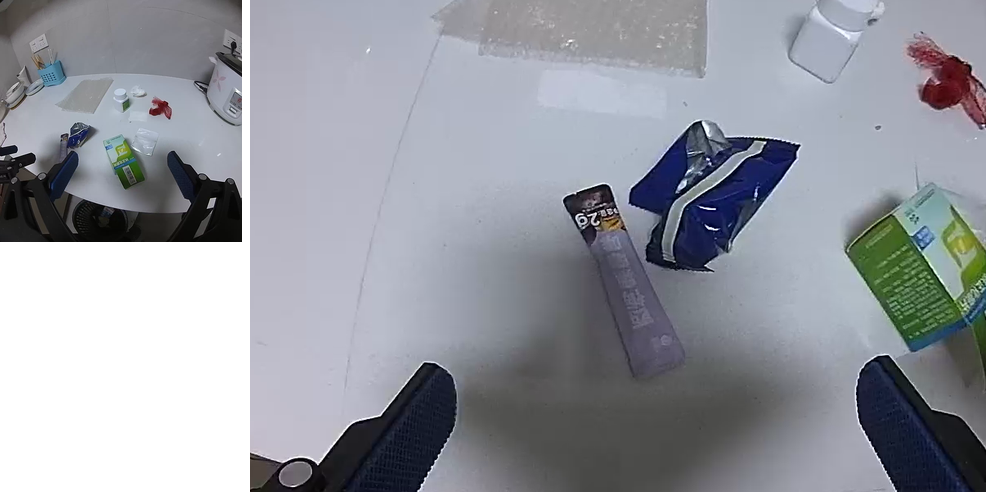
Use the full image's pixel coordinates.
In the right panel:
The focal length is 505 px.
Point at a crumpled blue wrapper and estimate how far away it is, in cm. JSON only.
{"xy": [713, 203], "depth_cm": 24.6}
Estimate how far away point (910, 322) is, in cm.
25.6
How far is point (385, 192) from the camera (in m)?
0.257
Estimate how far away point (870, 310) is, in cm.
26.9
